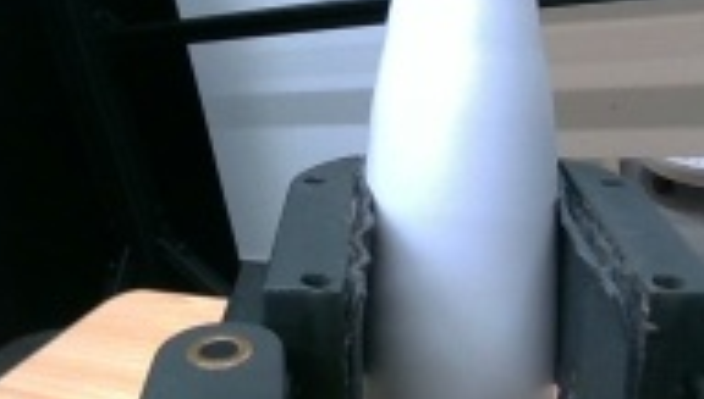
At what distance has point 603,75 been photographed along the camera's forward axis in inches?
52.59

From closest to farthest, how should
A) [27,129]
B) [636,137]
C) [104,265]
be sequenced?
[636,137]
[27,129]
[104,265]

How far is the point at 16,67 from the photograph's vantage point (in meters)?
1.533

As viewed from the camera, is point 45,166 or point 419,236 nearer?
point 419,236

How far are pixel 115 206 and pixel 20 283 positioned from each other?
23.0cm

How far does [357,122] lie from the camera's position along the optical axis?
1.626m

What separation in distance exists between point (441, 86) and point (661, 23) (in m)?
1.281

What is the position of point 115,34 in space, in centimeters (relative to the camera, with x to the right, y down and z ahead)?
(-44.2, -31.1, 150.7)

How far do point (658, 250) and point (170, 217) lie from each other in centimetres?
173.7

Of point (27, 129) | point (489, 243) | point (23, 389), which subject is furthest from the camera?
point (27, 129)

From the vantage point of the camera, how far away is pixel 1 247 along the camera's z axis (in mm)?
1530

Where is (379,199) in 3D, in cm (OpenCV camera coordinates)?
(0.3, 0.0, 9.6)

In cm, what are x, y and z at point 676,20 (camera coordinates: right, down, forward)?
(51.6, -28.6, 123.5)

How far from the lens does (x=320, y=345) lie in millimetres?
76

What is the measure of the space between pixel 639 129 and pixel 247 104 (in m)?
0.823

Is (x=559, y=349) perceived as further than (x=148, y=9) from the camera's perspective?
No

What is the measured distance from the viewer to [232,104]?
1758mm

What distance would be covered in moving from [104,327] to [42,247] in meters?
1.066

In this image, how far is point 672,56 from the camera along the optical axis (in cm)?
126.4

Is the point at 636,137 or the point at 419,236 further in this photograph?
the point at 636,137

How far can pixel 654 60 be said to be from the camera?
128.2 centimetres

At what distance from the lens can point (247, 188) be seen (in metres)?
1.830

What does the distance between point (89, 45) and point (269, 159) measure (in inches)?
17.60
